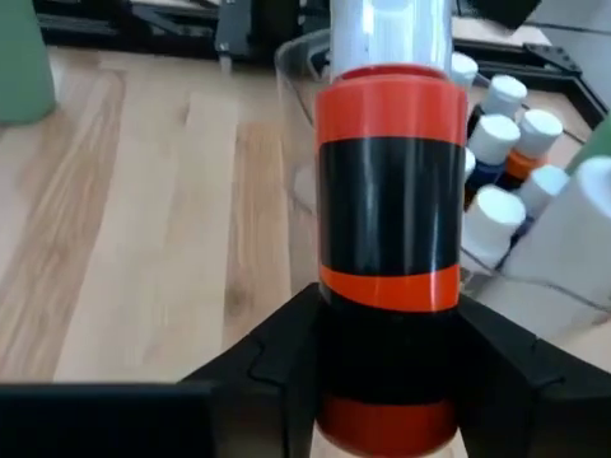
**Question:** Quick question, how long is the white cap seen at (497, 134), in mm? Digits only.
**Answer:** 35

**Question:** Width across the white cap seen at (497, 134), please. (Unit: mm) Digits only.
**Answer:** 24

